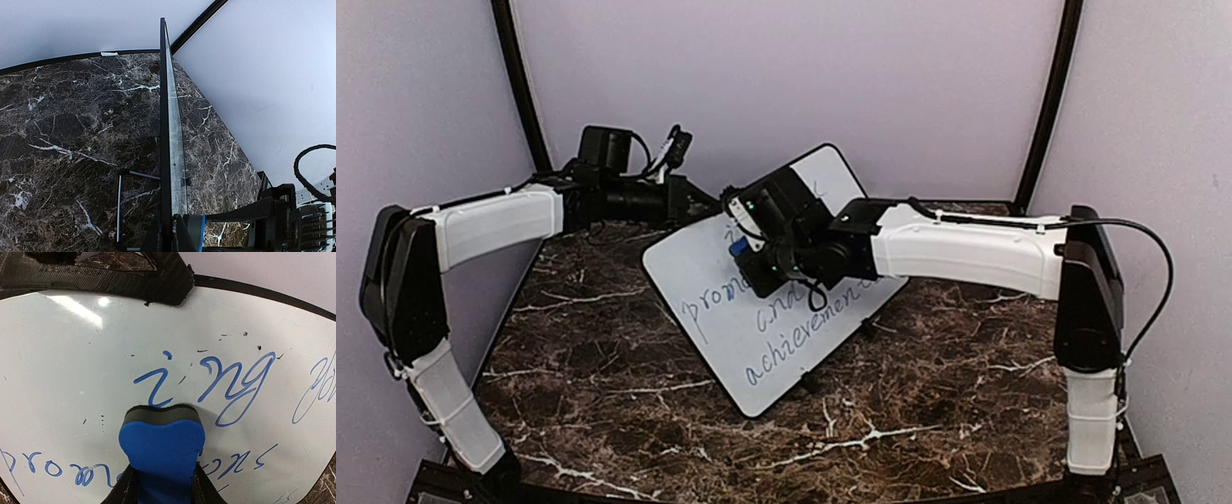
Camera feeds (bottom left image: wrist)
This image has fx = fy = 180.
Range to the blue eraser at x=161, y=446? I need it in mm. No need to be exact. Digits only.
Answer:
79
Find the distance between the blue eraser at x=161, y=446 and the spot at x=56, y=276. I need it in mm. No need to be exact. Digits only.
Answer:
83
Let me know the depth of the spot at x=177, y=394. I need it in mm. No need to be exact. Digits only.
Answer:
92
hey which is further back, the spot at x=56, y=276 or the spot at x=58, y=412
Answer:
spot at x=58, y=412
